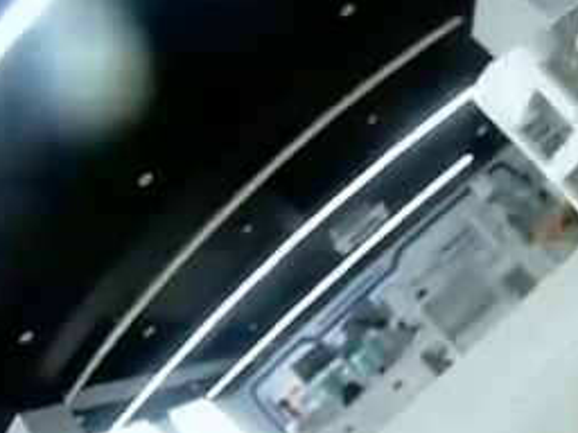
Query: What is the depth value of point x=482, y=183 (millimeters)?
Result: 4541
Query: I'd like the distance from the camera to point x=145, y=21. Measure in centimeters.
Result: 229.3
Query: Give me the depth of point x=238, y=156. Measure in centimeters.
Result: 354.1
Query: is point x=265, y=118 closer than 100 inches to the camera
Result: no
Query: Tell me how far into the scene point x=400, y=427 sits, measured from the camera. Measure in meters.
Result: 0.814
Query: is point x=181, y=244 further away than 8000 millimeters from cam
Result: no
